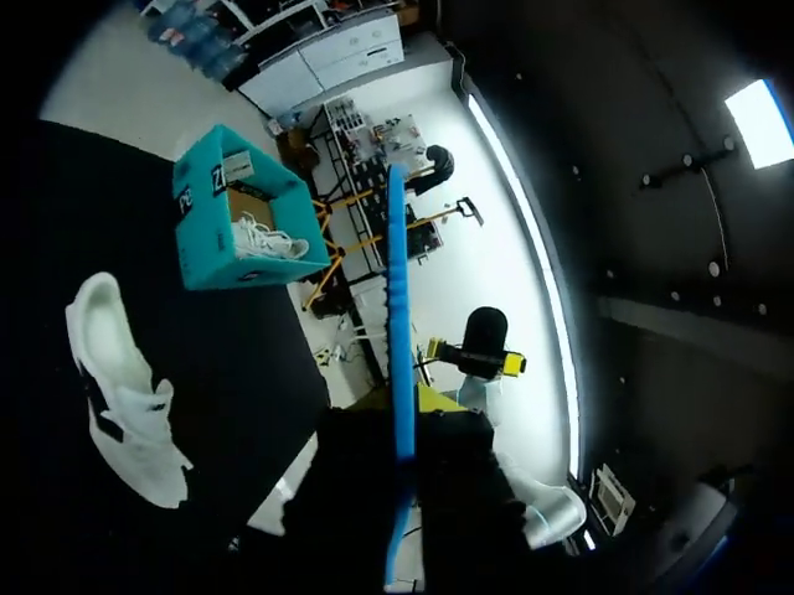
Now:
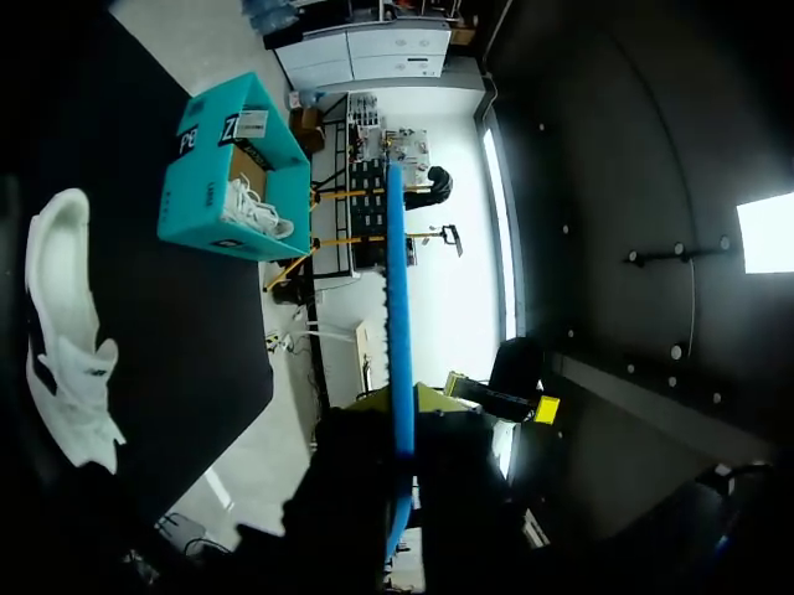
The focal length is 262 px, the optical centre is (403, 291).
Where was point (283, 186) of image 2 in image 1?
[288, 210]
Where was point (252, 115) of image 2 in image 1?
[235, 159]
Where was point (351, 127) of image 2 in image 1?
[339, 134]
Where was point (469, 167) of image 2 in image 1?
[465, 136]
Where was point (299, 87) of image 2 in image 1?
[275, 113]
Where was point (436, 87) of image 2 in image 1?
[405, 71]
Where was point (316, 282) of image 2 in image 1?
[352, 288]
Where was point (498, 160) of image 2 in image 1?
[488, 121]
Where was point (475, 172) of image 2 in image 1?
[472, 139]
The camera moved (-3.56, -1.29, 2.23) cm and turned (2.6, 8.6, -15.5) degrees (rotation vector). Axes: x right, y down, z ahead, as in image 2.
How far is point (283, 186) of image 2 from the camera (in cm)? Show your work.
Match in image 1: (288, 210)
Lens distortion: too large to triangulate
Depth ≈ 65.6 cm
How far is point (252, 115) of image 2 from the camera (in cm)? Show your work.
Match in image 1: (235, 159)
Lens distortion: too large to triangulate
Depth ≈ 38.4 cm
